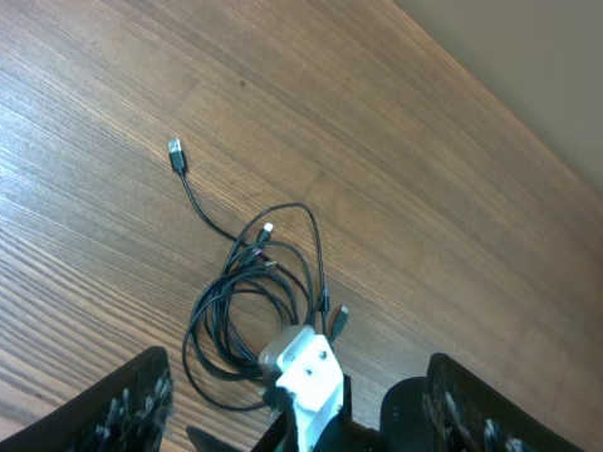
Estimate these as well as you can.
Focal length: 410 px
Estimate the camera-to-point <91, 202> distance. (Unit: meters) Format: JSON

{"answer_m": 0.367}

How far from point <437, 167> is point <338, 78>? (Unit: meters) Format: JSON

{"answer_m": 0.179}

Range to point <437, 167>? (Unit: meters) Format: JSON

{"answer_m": 0.551}

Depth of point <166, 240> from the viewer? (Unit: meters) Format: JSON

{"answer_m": 0.390}

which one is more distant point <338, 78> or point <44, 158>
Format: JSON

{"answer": "point <338, 78>"}

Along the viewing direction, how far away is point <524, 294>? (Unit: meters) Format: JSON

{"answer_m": 0.584}

